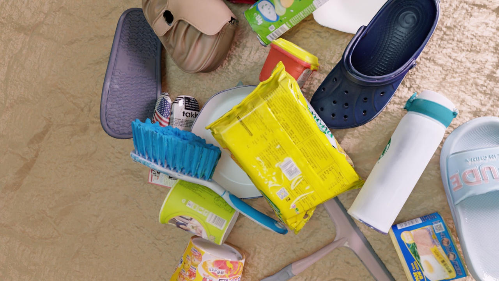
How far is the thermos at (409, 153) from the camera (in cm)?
55.1
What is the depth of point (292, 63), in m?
0.571
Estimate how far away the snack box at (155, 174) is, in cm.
73.2
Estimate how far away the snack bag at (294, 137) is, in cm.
56.8
